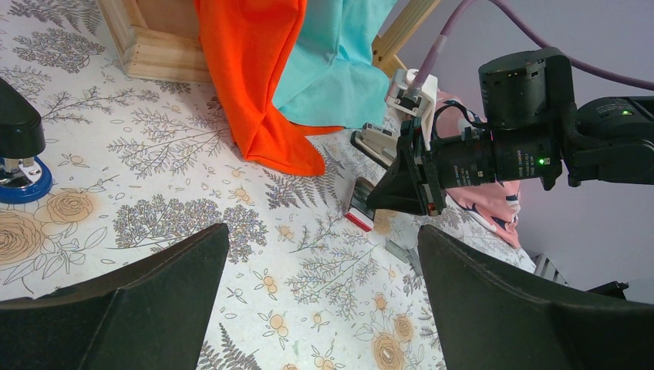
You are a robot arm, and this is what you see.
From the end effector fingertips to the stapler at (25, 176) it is 221 mm.
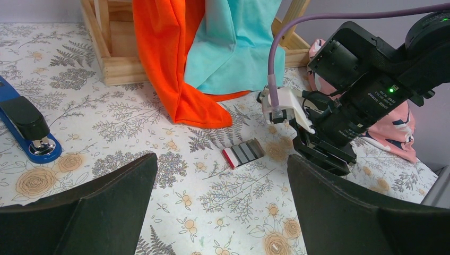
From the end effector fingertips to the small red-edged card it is 252 mm.
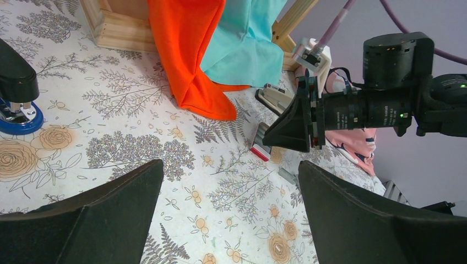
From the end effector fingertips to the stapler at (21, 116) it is 219 mm.
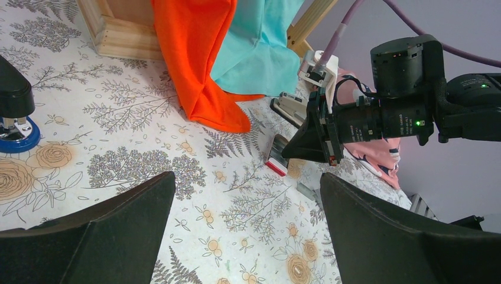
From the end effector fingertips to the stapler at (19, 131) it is 219 mm.
